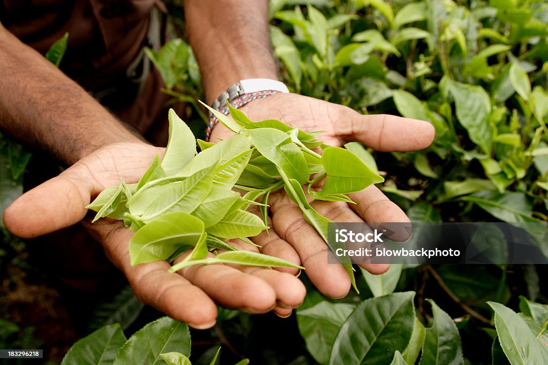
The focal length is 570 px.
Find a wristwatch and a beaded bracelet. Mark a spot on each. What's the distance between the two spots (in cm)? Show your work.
Wristwatch: pixel (248, 90), depth ≈ 49.3 cm
Beaded bracelet: pixel (236, 106), depth ≈ 48.3 cm
Difference across the image ≈ 1.7 cm
Depth difference = 49.3 − 48.3 = 1.0 cm
Straight-line distance = √(difference across the image² + depth difference²) = √(1.7² + 1.0²) = 2.0 cm
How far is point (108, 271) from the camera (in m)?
0.641
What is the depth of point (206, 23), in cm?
59.8
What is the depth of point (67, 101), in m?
0.464
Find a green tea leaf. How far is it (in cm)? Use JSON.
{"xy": [238, 260], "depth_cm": 32.6}
